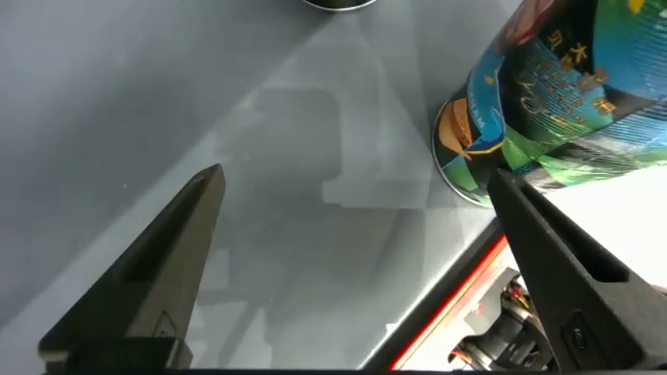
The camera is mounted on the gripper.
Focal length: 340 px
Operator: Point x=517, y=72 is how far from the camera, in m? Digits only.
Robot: 0.104
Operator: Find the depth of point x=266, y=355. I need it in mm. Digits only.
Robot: 160
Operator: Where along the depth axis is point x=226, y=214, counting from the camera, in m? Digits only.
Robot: 0.174
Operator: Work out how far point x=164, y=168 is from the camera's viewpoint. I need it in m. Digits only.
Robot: 0.180
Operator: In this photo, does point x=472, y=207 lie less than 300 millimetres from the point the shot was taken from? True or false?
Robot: True
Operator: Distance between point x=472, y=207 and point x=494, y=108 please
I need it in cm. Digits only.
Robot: 6.3
